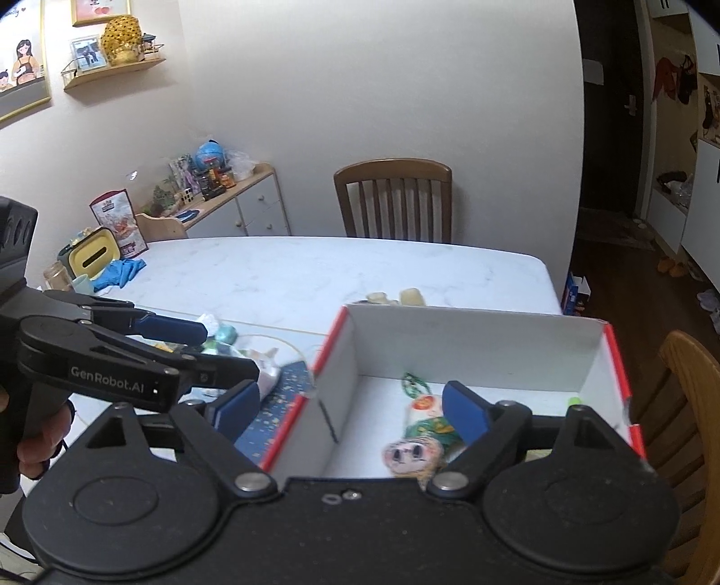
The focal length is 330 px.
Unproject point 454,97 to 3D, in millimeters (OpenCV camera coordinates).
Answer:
(366, -763, 1008)

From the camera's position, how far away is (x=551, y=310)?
45.0cm

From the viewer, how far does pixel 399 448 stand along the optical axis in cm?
27.3

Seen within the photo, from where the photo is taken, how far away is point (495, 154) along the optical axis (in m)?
1.086

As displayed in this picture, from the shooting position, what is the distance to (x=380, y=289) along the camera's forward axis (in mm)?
566

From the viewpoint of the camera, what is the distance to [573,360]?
30.3 cm

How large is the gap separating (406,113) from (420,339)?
107.9cm

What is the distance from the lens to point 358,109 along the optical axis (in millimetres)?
1146

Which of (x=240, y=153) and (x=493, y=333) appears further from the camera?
(x=240, y=153)

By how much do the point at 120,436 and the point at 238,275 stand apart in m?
0.657

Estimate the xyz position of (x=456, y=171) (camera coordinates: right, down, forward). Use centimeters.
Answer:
(39.8, -52.7, 118.2)

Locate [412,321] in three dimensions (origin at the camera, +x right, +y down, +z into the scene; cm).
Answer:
(6.1, 1.5, 34.4)

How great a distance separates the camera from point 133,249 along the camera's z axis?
0.922 metres

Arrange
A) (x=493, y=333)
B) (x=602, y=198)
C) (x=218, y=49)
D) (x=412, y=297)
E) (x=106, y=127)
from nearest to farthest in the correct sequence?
(x=493, y=333) < (x=412, y=297) < (x=106, y=127) < (x=218, y=49) < (x=602, y=198)

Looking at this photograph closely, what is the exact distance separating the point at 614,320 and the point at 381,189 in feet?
4.489

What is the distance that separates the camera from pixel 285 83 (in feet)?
3.760

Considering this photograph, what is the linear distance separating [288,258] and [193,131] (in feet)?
3.699

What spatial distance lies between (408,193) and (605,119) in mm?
2165

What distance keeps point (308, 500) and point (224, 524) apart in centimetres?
1.5

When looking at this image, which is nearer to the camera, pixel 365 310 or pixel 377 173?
pixel 365 310

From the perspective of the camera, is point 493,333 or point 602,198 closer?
point 493,333

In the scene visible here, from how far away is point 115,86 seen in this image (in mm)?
843

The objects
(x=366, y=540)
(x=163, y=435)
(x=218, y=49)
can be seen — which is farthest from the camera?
(x=218, y=49)
